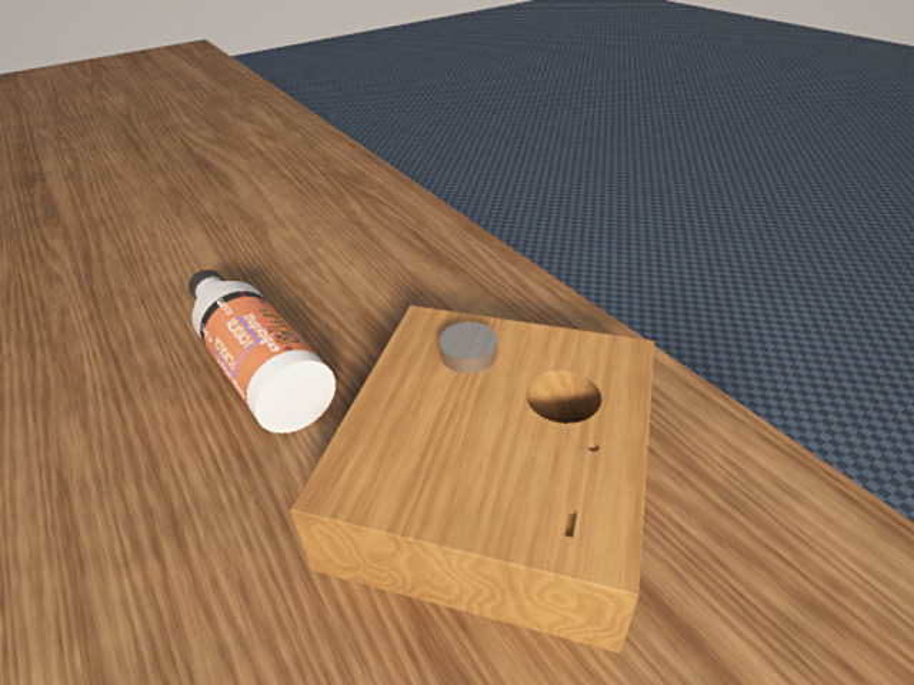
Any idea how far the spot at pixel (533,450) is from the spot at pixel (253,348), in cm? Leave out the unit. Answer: 20.9
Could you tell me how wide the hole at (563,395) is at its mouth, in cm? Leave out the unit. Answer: 4.6
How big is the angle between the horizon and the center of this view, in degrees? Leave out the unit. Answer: 40
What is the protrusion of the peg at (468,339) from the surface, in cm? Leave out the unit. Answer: 1.2
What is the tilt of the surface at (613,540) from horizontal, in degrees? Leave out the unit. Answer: 0
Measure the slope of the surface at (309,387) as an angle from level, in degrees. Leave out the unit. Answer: 90
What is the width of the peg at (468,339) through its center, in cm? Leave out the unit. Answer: 3.8
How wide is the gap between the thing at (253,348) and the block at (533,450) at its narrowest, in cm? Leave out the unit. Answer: 3.9
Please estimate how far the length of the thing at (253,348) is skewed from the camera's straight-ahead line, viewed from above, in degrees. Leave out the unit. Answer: 36
